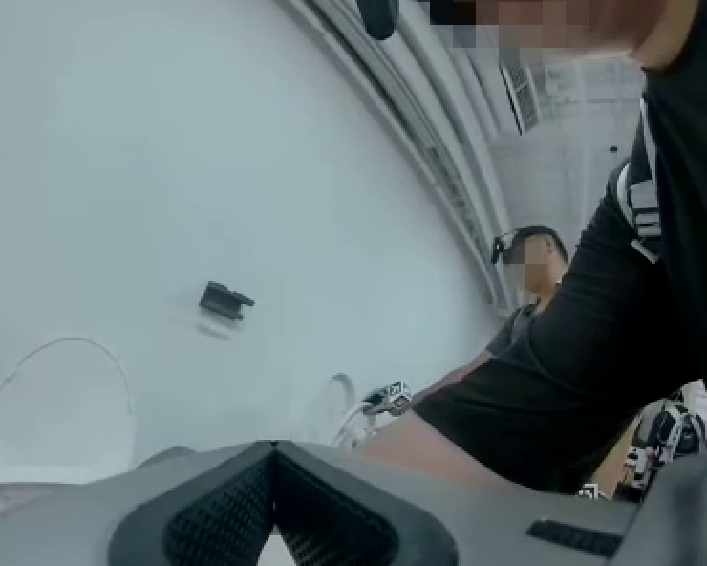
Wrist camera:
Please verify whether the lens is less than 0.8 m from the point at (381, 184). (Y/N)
N
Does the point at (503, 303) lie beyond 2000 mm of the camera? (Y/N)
Y
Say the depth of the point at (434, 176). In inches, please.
around 86.0 in
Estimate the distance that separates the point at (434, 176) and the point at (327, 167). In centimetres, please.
around 108.6 cm
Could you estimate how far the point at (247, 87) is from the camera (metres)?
around 1.024 m
